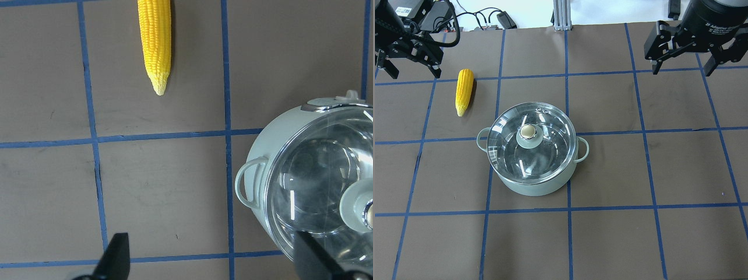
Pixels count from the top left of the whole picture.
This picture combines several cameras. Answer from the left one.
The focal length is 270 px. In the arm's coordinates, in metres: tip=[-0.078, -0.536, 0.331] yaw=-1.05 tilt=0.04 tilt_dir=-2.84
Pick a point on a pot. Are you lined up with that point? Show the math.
Pot: at (273, 140)
Where the gripper would land: (196, 147)
Gap right in the picture ≈ 0.108 m
Gap up in the picture ≈ 0.026 m
Picture right, in the arm's axes = (cos(yaw), sin(yaw)) = (cos(-1.05), sin(-1.05)) = (0.498, -0.867)
Picture up, in the arm's axes = (-sin(yaw), cos(yaw)) = (0.867, 0.498)
Move = gap right × picture right + gap up × picture up = 0.108 × (0.498, -0.867) + 0.026 × (0.867, 0.498) = (0.076, -0.081) m
Goal = tip + move = (-0.078, -0.536) + (0.076, -0.081) = (-0.002, -0.617) m
Distance to move = √(0.076² + (-0.081)²) = 0.111 m
Lined up (within 0.02 m)? 0.111 ≥ 0.02, so no
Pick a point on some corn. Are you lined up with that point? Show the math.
Corn: at (155, 40)
Where the gripper would land: (196, 147)
Gap right in the picture ≈ -0.062 m
Gap up in the picture ≈ 0.175 m
Picture right, in the arm's axes = (cos(yaw), sin(yaw)) = (cos(-1.05), sin(-1.05)) = (0.498, -0.867)
Picture up, in the arm's axes = (-sin(yaw), cos(yaw)) = (0.867, 0.498)
Move = gap right × picture right + gap up × picture up = -0.062 × (0.498, -0.867) + 0.175 × (0.867, 0.498) = (0.121, 0.141) m
Goal = tip + move = (-0.078, -0.536) + (0.121, 0.141) = (0.043, -0.395) m
Distance to move = √(0.121² + 0.141²) = 0.186 m
Lined up (within 0.02 m)? 0.186 ≥ 0.02, so no
